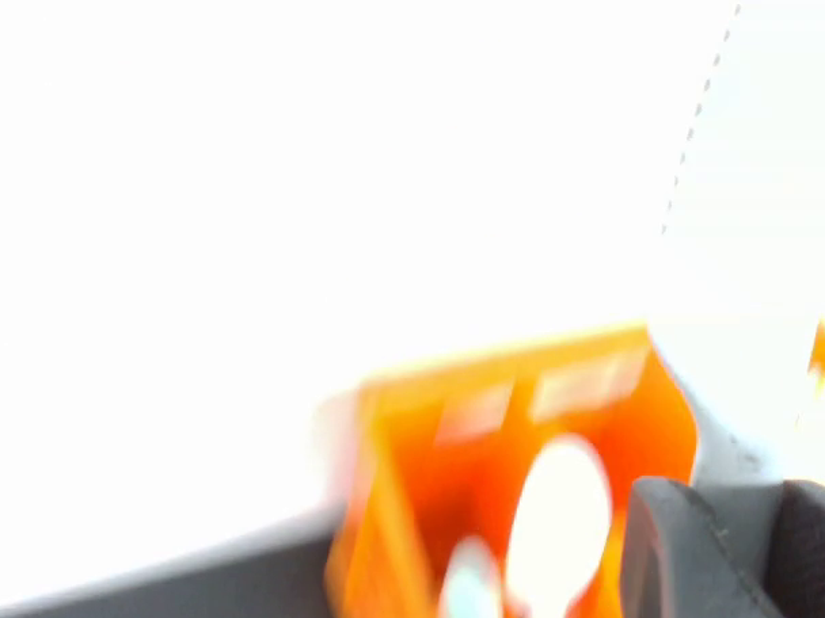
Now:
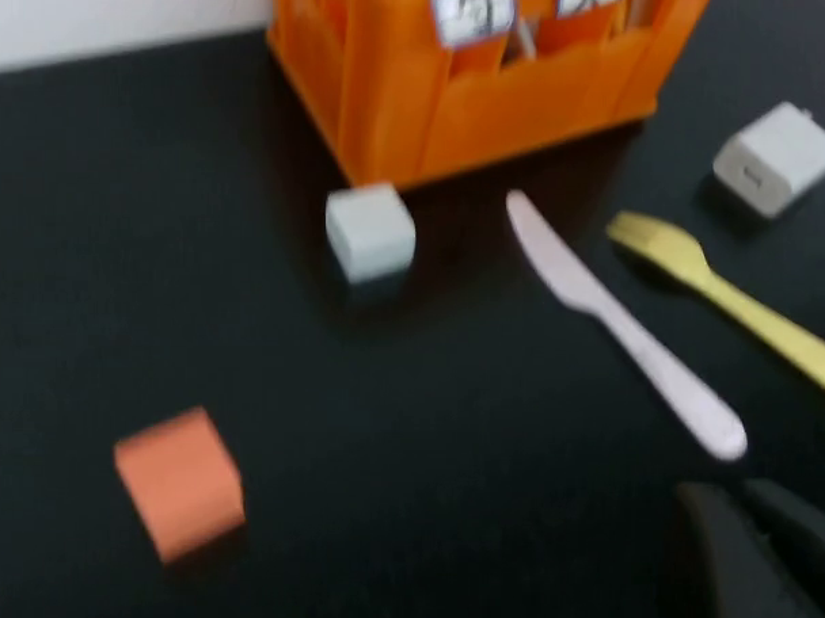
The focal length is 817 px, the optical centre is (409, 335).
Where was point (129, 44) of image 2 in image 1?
[164, 550]
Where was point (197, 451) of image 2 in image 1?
out of view
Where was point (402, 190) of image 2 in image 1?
out of view
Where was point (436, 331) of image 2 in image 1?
out of view
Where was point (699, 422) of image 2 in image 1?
out of view
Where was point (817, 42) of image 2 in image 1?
out of view
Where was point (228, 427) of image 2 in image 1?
out of view
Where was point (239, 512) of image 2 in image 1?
out of view
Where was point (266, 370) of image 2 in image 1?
out of view
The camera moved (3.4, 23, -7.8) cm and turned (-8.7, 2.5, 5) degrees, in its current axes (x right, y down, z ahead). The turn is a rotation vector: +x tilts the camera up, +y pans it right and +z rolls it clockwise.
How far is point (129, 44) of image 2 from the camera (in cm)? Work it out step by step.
In image 1: (164, 550)
Lens distortion: small
Without the rotation = (164, 550) rotated by (8.7, -2.5, -5) degrees = (147, 445)
Disparity in y = 445 − 44 = 401 px
Pixels from centre = 445 − 335 = 110 px
Depth = (focal length × move down − pixels from centre × move ahead) ÷ disparity = (817 × 23 − 110 × (-7.8)) ÷ 401 = (18791 − (-858)) ÷ 401 = 19649 ÷ 401 = 49.0 cm
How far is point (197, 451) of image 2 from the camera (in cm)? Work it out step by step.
In image 1: out of view, so can't triangulate
Depth ≈ 32.5 cm
